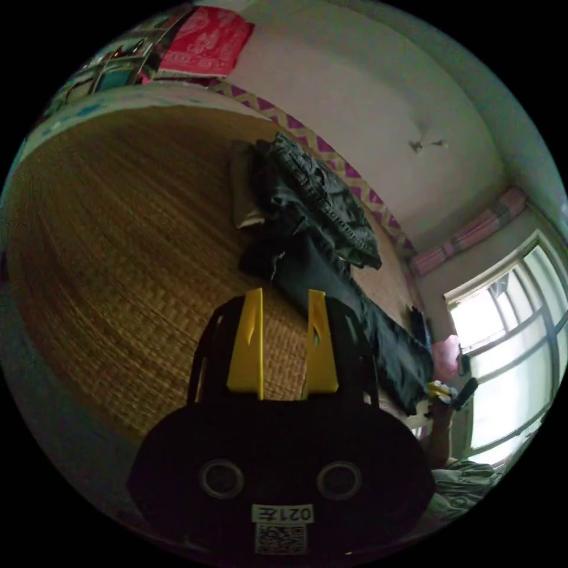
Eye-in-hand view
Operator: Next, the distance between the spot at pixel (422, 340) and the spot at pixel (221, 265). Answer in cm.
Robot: approx. 121cm
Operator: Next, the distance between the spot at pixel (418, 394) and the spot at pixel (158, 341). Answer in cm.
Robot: approx. 95cm
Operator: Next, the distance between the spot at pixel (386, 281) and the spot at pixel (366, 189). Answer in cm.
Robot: approx. 163cm
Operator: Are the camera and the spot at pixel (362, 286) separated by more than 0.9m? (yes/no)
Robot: no
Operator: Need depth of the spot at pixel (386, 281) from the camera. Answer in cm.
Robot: approx. 89cm
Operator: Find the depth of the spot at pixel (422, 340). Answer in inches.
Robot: approx. 33in
